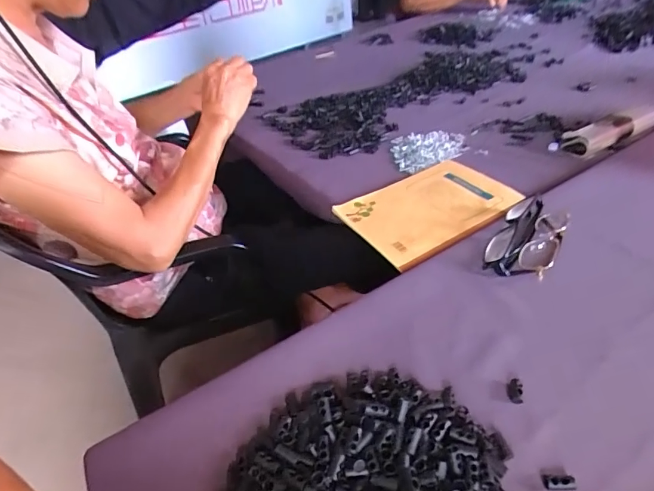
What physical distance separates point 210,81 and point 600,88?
0.73 meters

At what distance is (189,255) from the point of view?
58.8 cm

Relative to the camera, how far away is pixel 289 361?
0.38 meters

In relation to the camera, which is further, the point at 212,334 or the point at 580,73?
the point at 580,73

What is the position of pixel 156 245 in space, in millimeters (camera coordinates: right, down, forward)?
(-212, 0, 525)

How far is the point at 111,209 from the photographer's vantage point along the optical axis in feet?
1.68

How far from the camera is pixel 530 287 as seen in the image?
1.389 ft

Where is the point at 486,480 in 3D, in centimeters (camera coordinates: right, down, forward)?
(10.5, 15.6, 28.0)

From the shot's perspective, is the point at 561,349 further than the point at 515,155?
No

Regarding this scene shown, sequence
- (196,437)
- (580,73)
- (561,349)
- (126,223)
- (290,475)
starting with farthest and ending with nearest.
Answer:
(580,73), (126,223), (561,349), (196,437), (290,475)

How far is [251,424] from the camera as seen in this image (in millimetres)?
340

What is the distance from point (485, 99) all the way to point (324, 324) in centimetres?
68.2

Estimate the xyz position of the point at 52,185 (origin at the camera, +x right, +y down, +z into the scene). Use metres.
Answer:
(-0.312, -0.068, 0.479)

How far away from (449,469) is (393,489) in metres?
0.04

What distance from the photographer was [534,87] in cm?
91.0

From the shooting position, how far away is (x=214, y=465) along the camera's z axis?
0.32m

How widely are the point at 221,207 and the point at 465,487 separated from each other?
25.03 inches

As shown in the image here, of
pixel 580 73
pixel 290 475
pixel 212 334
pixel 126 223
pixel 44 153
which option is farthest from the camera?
pixel 580 73

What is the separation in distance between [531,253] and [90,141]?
1.816 feet

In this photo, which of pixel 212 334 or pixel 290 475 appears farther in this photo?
pixel 212 334

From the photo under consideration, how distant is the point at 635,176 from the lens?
574 millimetres

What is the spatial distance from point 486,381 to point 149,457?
27.6 centimetres

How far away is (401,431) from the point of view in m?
0.30
